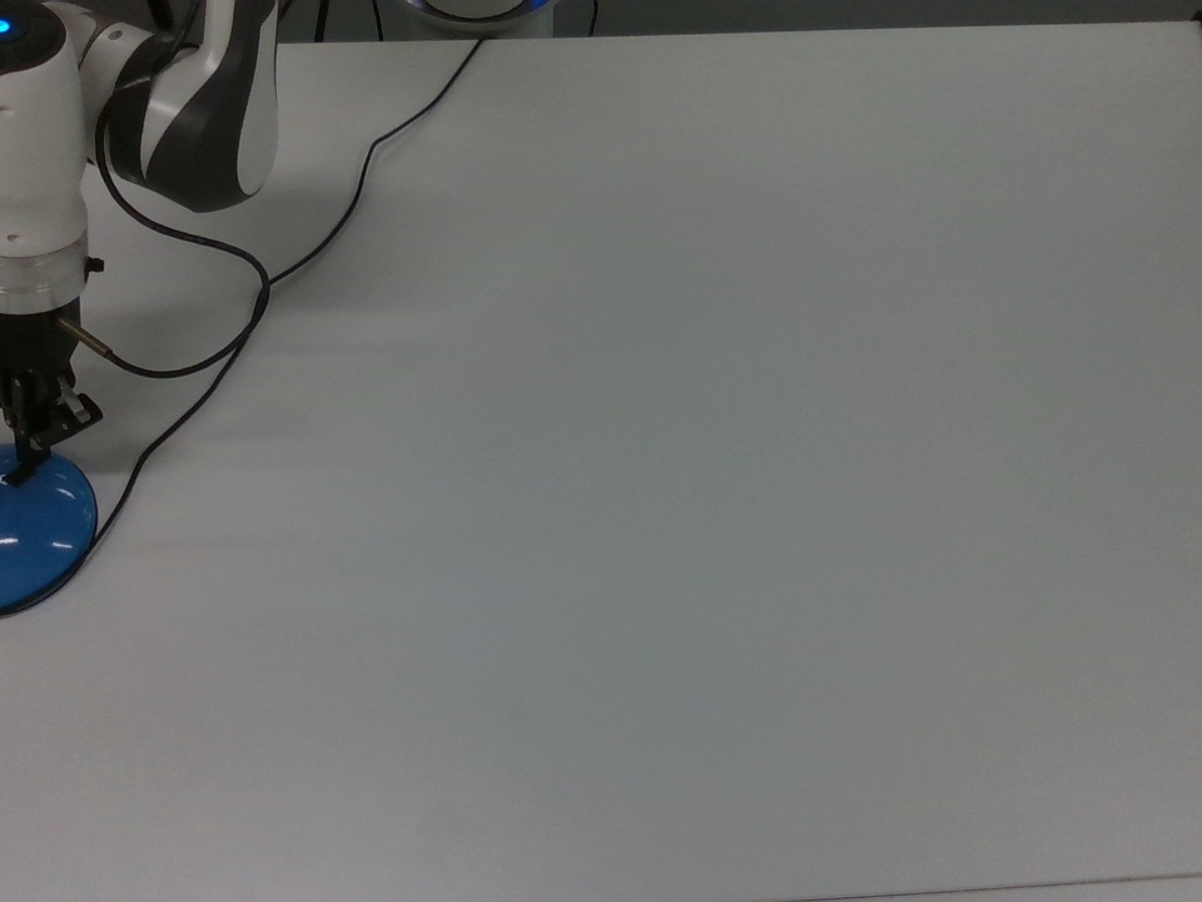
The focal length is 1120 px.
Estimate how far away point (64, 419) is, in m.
0.800
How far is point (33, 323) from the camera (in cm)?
73.2
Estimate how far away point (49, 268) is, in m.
0.702
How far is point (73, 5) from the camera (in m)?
0.712
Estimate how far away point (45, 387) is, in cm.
77.8
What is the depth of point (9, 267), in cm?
68.7
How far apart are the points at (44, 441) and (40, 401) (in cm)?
3.8
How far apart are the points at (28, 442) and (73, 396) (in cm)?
8.1
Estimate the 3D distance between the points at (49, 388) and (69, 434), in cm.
3.4
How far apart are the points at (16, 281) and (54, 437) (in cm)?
14.7
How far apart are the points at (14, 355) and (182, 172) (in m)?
0.172
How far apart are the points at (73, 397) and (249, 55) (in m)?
0.274
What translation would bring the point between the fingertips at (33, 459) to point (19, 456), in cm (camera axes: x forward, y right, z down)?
-1.3, -0.4, -0.2
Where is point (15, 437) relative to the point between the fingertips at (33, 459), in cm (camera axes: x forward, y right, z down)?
-2.7, 0.0, -1.6
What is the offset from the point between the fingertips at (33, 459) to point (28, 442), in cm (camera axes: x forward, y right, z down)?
-2.8, 1.0, -1.2
